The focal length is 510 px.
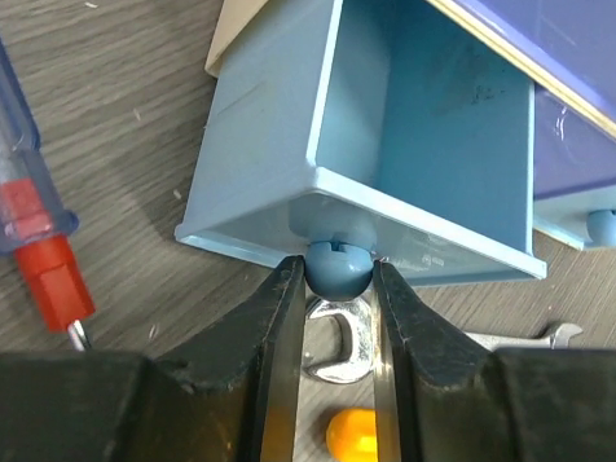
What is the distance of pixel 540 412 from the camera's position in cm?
3.3

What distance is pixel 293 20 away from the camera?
0.402 ft

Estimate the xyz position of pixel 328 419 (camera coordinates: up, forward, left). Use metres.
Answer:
(-0.066, 0.180, -0.007)

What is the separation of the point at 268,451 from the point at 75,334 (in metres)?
0.079

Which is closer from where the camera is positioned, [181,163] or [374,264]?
[374,264]

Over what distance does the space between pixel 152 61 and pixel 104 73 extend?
0.016 meters

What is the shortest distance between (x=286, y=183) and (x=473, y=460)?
0.211ft

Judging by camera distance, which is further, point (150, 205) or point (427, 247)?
point (150, 205)

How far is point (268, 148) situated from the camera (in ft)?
0.370

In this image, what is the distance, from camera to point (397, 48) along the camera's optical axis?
0.696 ft

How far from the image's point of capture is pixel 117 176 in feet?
0.507

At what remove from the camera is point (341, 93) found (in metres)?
0.197

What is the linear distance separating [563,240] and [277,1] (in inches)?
8.08

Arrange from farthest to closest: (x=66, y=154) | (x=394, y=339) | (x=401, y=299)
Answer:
1. (x=66, y=154)
2. (x=401, y=299)
3. (x=394, y=339)

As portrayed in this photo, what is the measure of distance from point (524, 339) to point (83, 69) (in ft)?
0.708

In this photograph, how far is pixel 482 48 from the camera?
0.165m

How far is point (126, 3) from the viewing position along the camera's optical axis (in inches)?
6.40

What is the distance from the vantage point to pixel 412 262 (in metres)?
0.140

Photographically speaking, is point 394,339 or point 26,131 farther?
point 26,131

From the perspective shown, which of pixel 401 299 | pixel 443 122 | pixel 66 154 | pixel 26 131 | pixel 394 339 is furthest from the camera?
pixel 443 122

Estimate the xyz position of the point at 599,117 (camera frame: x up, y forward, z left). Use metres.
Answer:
(0.035, 0.150, -0.091)

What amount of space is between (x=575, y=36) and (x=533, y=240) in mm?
151

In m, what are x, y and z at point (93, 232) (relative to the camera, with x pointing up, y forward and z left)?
(0.000, 0.149, 0.061)
